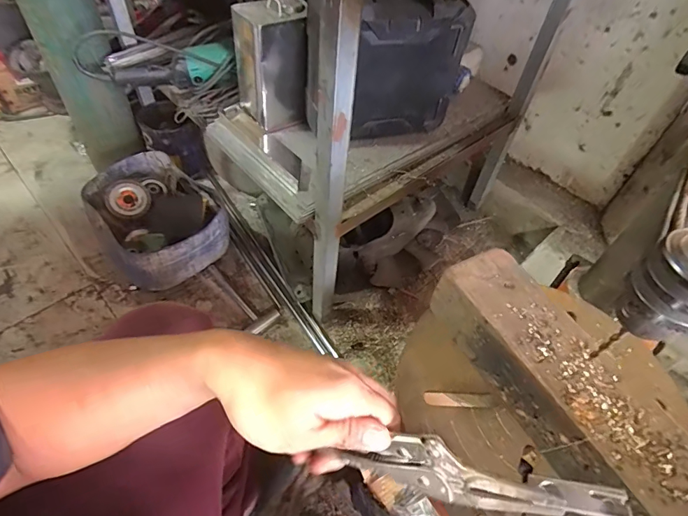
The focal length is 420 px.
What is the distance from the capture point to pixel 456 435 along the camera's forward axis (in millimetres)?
413

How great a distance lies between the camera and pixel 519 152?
1331mm

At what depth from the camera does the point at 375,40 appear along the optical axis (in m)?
0.74

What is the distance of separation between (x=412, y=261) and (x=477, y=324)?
0.80 m

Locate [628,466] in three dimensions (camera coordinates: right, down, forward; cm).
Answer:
(22.9, 16.7, 33.5)

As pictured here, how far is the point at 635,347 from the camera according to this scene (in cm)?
49.2

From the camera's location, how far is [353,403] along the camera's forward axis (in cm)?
30.2

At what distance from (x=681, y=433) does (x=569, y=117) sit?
3.400 feet

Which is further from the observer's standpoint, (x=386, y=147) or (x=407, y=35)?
(x=386, y=147)

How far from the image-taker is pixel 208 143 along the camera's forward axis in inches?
50.44

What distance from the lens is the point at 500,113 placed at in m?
1.06

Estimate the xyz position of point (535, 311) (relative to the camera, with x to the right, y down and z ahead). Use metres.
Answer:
(0.191, 0.053, 0.416)

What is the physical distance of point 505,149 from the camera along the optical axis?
1160mm

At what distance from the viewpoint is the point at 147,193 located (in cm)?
113.7

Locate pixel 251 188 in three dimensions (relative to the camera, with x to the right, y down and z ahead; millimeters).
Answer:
(-296, -222, 1329)

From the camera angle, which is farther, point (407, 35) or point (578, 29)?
point (578, 29)

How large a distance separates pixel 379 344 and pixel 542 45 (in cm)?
79.1

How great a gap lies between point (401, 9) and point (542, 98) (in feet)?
2.16

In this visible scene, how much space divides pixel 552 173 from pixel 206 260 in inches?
42.37

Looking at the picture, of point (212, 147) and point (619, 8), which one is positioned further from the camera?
point (212, 147)

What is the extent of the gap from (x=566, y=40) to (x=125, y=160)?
1.20 metres

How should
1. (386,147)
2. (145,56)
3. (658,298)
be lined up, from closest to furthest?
(658,298), (386,147), (145,56)

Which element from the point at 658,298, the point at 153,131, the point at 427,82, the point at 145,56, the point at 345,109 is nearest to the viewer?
the point at 658,298
